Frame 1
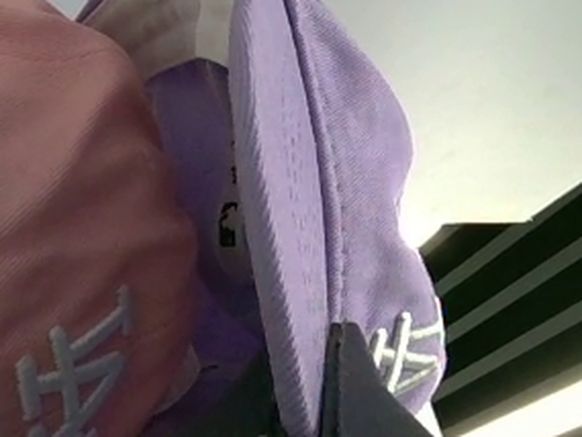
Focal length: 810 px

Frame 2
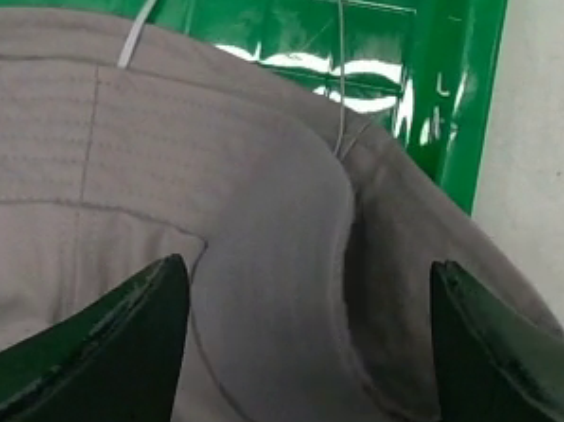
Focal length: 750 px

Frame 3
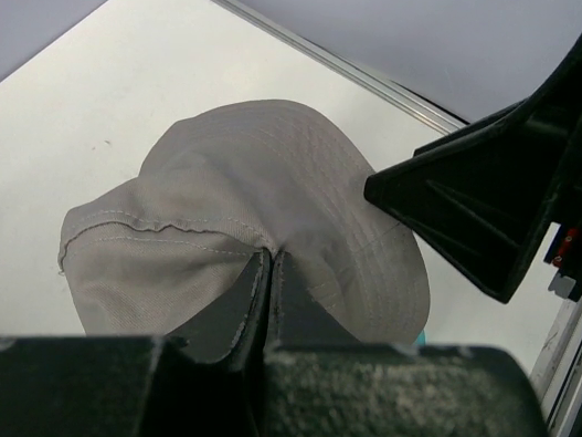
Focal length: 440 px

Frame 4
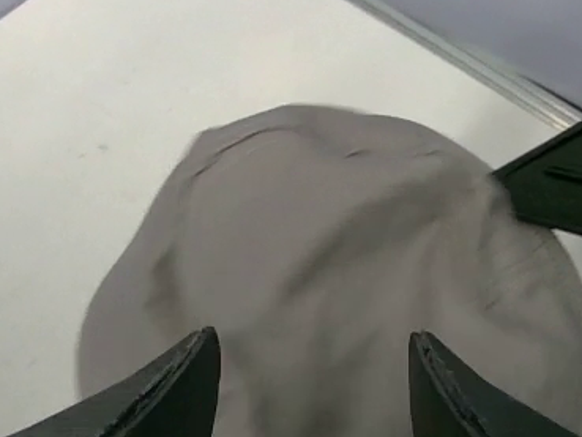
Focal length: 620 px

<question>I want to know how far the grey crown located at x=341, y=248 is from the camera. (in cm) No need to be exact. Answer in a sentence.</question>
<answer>It's 19cm away.</answer>
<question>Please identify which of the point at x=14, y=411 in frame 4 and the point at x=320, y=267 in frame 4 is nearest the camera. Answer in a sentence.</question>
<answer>The point at x=320, y=267 in frame 4 is in front.</answer>
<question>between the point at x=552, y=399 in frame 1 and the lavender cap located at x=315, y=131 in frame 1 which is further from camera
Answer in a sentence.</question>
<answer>The point at x=552, y=399 in frame 1, it's more distant.</answer>
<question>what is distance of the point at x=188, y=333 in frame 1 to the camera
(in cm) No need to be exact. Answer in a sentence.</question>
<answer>That's 20cm.</answer>
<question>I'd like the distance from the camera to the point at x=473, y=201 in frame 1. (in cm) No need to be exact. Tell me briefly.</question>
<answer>Close to 99cm.</answer>
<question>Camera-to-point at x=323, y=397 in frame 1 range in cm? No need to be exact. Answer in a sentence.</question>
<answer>The depth is 10cm.</answer>
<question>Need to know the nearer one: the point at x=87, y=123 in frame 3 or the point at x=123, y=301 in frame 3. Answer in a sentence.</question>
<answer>It's the point at x=123, y=301 in frame 3.</answer>
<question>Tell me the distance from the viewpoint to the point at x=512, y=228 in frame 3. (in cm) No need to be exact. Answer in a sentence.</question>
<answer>The depth is 16cm.</answer>
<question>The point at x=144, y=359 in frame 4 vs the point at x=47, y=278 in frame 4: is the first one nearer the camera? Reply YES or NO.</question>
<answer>YES</answer>
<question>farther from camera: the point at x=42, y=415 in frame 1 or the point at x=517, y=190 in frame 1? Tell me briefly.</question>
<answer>Looks like the point at x=517, y=190 in frame 1.</answer>
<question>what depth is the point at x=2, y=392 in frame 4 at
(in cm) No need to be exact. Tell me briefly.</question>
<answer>Around 43cm.</answer>
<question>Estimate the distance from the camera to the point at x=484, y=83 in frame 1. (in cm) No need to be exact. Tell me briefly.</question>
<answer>Around 74cm.</answer>
